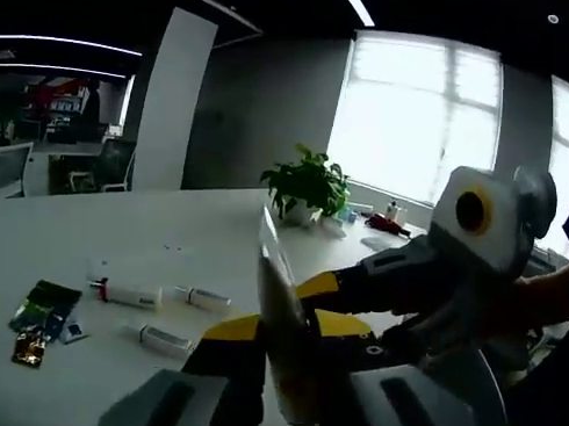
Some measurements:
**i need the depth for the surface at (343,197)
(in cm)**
Somewhere near 119.2cm.

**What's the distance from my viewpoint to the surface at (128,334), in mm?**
The depth is 314mm.

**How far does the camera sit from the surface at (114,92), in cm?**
It's roughly 409.5cm from the lens.

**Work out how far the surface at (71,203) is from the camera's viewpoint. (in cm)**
About 68.0cm from the camera.

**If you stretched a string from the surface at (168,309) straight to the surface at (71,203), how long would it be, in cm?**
Just about 69.0cm.

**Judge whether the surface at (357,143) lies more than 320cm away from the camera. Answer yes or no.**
no

